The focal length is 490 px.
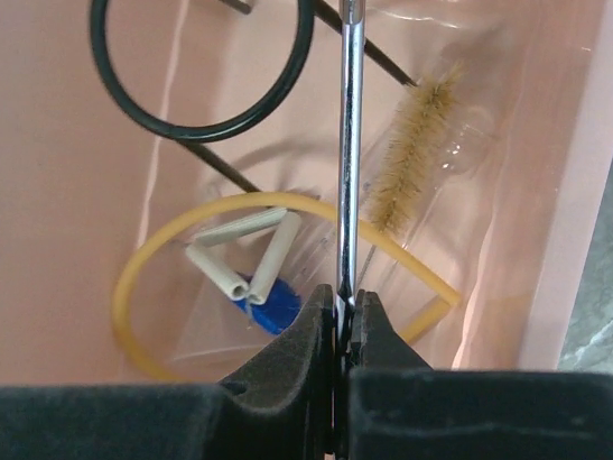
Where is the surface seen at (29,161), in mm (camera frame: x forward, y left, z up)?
(206, 107, 27)

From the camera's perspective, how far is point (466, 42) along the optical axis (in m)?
0.239

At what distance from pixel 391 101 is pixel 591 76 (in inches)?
6.12

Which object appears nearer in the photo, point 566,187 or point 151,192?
point 566,187

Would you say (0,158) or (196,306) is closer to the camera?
(0,158)

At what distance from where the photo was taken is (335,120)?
280 mm

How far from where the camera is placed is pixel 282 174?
29.1 cm

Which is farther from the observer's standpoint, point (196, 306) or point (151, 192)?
point (196, 306)

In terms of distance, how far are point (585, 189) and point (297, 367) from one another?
9.0 cm

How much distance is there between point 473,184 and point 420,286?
0.207ft

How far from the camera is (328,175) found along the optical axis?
28.2 cm

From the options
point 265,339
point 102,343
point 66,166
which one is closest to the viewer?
point 66,166

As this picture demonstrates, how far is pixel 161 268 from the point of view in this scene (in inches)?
11.17

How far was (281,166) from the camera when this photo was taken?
29.2 cm

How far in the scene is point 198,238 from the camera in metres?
0.282

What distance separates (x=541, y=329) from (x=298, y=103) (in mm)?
204

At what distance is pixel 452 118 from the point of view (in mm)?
240

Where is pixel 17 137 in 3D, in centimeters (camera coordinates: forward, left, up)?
(20.0, 10.8, 3.5)

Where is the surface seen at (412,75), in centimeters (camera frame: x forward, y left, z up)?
(26.3, -5.9, 8.4)

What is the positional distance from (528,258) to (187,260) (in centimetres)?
21.4

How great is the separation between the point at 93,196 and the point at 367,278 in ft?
0.473

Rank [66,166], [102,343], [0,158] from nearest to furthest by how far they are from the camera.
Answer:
[0,158] → [66,166] → [102,343]

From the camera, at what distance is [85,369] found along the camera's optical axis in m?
0.254
